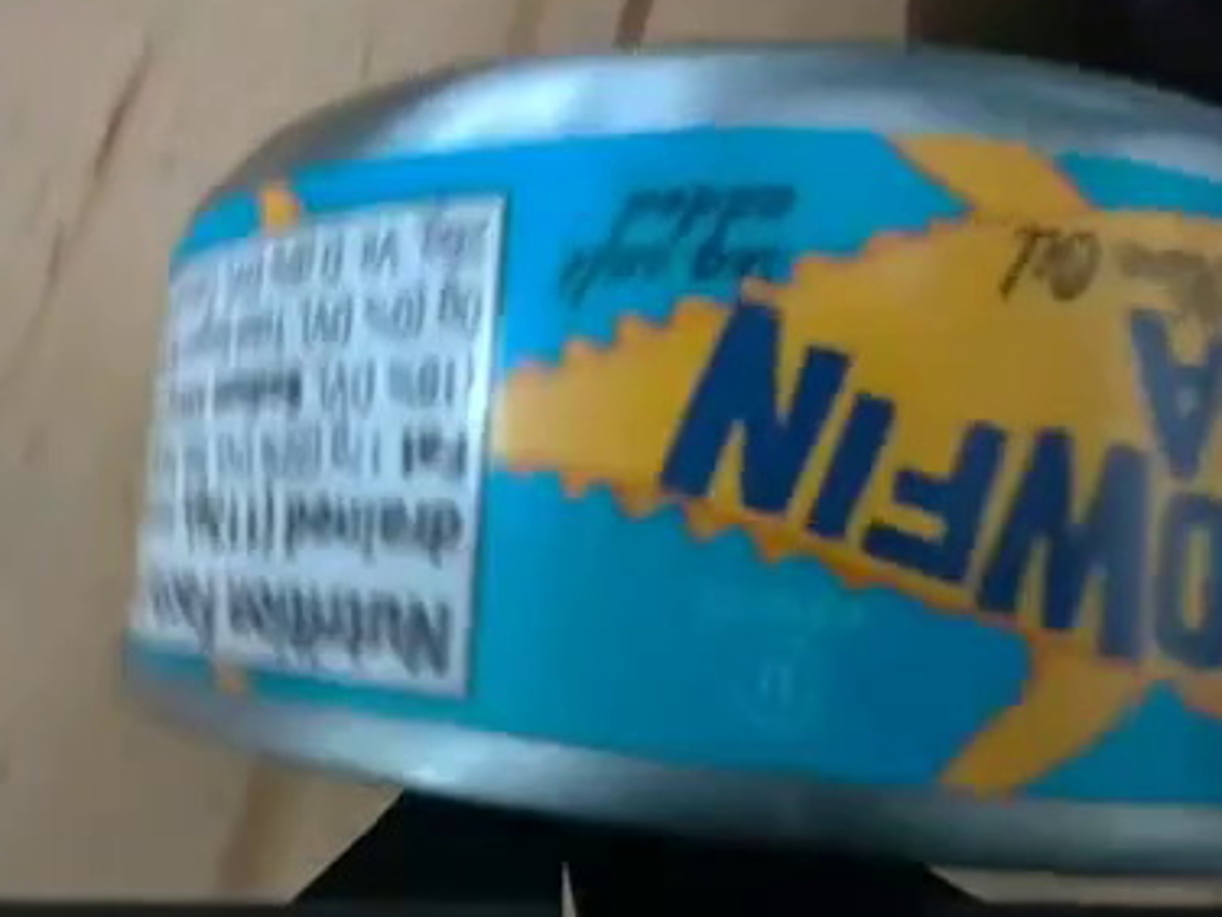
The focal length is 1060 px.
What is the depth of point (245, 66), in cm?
12.4
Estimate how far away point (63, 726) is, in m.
0.12
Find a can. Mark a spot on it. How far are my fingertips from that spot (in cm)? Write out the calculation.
Where the fingertips would meet: at (561, 678), depth ≈ 11.0 cm
Can: at (775, 466), depth ≈ 5.8 cm
Forward = object depth - fingertip depth = 5.8 - 11.0 = -5.2 cm
Right of the fingertips ≈ 0.7 cm
Down from the fingertips ≈ -2.1 cm
Straight-line distance = √(forward² + right² + down²) = √((-5.2)² + 0.7² + (-2.1)²) = 5.7 cm
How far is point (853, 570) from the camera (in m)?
0.06
